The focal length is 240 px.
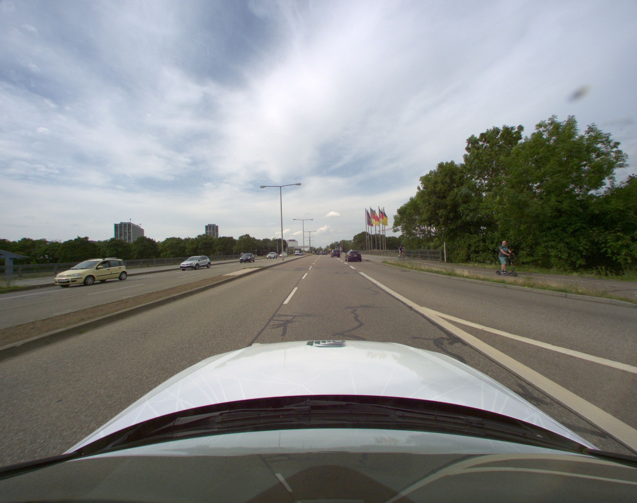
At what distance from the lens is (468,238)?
715 inches

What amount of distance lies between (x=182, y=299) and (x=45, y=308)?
4078 mm

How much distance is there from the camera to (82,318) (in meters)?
5.03

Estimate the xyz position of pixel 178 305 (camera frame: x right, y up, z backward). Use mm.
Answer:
(-4219, -1581, -6933)

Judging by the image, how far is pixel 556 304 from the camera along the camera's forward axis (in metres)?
6.69

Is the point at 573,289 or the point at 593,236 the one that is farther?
the point at 593,236

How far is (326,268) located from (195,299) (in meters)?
12.3

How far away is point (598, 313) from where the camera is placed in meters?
5.71

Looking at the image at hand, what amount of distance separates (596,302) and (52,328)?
44.4 ft

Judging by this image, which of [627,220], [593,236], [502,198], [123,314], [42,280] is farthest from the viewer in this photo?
[42,280]

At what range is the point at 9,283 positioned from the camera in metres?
13.0

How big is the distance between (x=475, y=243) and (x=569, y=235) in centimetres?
545

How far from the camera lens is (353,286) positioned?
9871mm

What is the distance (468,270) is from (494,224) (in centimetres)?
514

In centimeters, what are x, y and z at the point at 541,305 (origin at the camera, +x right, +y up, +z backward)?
(593, -149, -646)

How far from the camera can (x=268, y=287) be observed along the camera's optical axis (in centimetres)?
988

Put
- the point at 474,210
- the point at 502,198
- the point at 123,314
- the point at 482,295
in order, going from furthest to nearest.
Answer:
1. the point at 474,210
2. the point at 502,198
3. the point at 482,295
4. the point at 123,314

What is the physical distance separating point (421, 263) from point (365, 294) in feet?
43.6

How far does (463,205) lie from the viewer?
16.2 metres

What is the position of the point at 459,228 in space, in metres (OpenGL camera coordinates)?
(10.80, 1.68, -18.88)

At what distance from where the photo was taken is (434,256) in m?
27.1

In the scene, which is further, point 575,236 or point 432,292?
point 575,236

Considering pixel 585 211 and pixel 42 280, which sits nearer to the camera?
pixel 585 211
